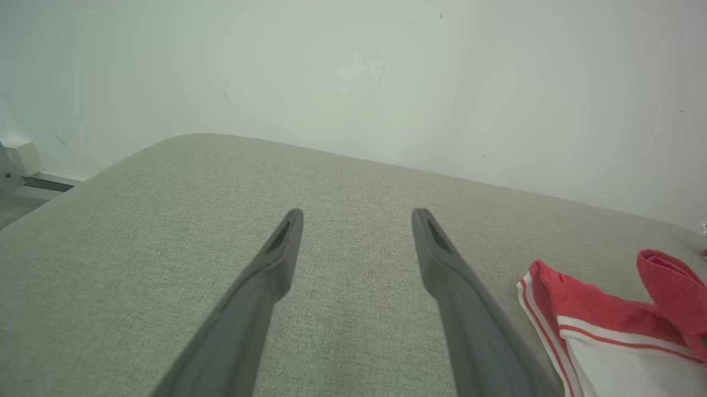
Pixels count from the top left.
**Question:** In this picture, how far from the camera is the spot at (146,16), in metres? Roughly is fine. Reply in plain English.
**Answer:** In this image, the depth of the spot at (146,16) is roughly 0.50 m.

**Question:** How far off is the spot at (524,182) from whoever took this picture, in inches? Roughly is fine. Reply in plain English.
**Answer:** Relative to the camera, the spot at (524,182) sits at a depth of 25 in.

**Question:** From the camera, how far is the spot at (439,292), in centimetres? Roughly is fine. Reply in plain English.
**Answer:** In camera coordinates, the spot at (439,292) has a depth of 8 cm.

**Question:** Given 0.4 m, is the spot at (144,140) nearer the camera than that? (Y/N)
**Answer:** N

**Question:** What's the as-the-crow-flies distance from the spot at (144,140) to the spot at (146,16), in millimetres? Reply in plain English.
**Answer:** The distance separating the spot at (144,140) and the spot at (146,16) is roughly 275 mm.

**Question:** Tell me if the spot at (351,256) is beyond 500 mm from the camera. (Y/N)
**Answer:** N

